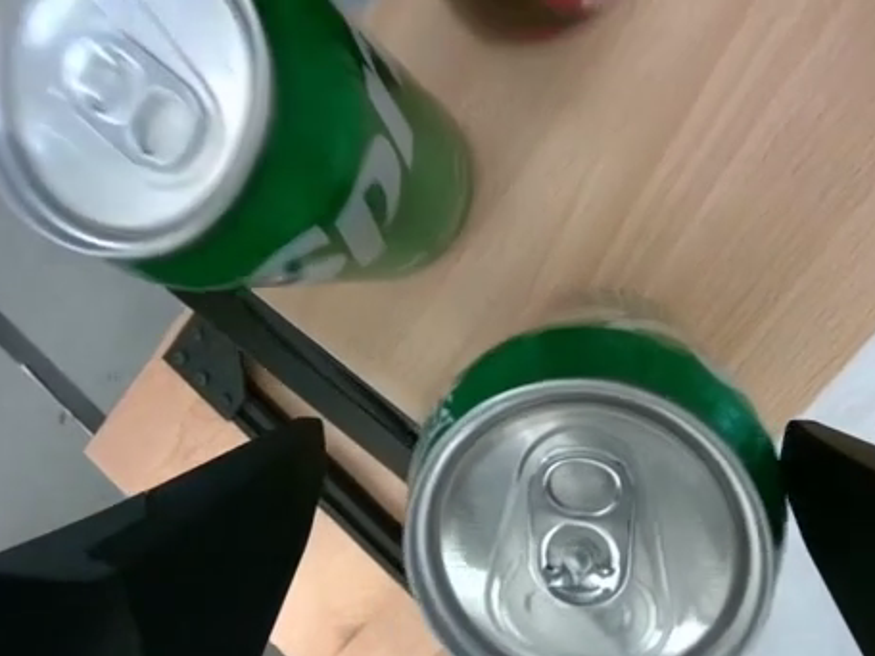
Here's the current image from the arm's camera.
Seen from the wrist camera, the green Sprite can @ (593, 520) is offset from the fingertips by 0.005 m right.
